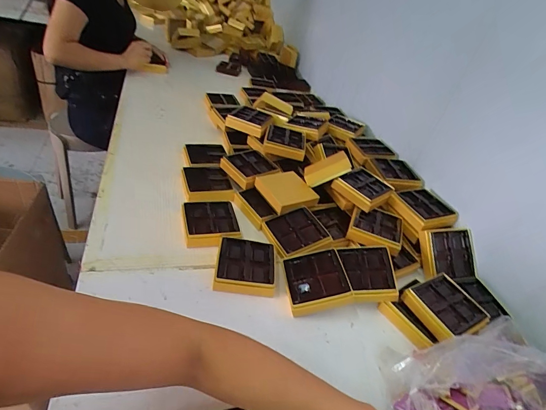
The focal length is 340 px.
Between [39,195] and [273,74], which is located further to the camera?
[273,74]

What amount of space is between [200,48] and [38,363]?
1679mm

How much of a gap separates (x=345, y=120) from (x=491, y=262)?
1.843ft

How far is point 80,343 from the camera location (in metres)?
0.256

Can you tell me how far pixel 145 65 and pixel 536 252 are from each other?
1433 mm

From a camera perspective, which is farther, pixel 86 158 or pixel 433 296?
pixel 86 158

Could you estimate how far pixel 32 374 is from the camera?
229mm

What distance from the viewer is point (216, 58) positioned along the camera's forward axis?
1.699m

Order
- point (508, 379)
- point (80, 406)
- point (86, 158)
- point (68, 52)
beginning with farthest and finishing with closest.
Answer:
point (86, 158), point (68, 52), point (508, 379), point (80, 406)

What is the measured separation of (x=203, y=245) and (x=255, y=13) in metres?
2.238

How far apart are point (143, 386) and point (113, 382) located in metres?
0.043

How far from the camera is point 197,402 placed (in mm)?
398

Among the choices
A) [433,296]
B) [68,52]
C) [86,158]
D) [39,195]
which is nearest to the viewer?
[433,296]

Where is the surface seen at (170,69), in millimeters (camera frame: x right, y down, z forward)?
(-422, -557, 1387)

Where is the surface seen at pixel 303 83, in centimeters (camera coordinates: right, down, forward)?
(13.8, -53.9, 150.0)

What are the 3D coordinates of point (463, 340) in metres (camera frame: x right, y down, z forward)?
(0.250, 0.178, 0.445)

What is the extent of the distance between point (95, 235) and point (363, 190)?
53.7 cm

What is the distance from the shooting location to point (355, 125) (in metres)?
1.042

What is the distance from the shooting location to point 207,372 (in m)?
0.341

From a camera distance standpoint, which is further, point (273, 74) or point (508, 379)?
point (273, 74)

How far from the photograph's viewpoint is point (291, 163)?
849mm

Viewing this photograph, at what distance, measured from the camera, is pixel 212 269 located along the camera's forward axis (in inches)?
22.29

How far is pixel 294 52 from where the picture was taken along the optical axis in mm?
1706
